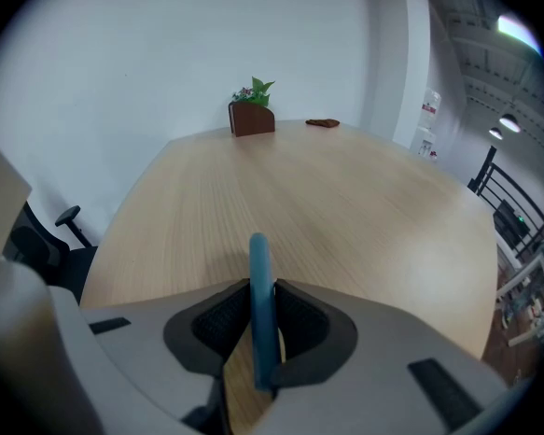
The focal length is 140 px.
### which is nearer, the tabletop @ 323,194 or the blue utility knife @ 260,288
The blue utility knife.

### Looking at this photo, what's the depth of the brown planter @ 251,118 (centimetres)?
Around 41.0 centimetres.

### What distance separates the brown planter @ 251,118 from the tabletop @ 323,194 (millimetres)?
Around 399 millimetres.

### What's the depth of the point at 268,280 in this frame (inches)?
Around 4.0 inches.

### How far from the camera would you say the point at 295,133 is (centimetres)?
Around 44.2 centimetres.

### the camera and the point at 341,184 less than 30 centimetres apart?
Yes.

